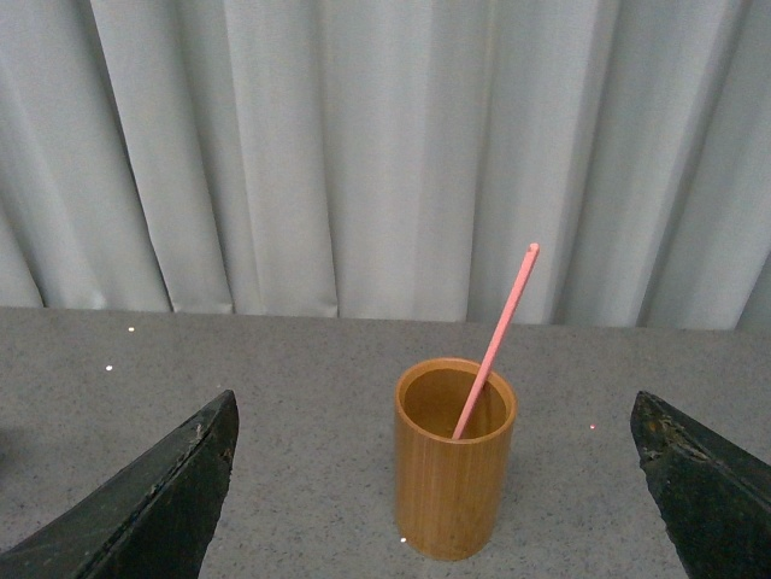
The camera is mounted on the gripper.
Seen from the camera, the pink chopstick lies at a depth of 12.8 inches.
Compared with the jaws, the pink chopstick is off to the right.
